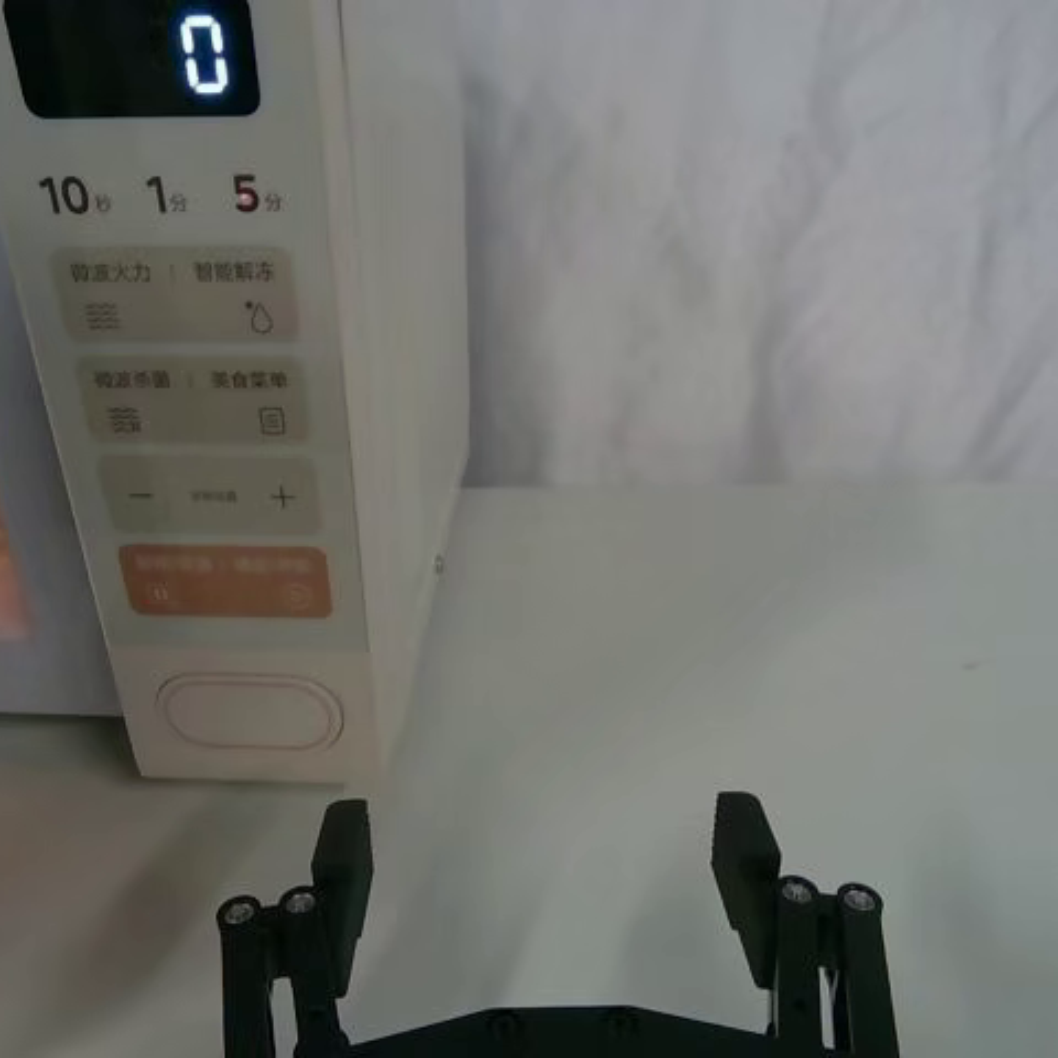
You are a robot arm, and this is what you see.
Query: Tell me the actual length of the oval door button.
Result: My estimate is 5.6 cm.
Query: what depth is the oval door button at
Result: 26.4 cm.
